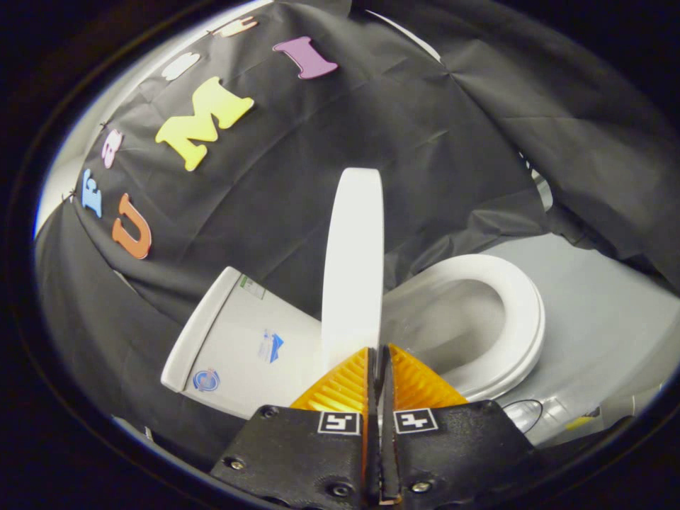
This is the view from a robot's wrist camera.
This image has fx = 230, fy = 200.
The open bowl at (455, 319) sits 41.9 cm from the camera.
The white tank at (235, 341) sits 38.3 cm from the camera.
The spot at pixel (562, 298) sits 45.9 cm from the camera.
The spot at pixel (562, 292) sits 47.2 cm from the camera.
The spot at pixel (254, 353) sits 39.4 cm from the camera.
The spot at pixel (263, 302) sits 52.2 cm from the camera.
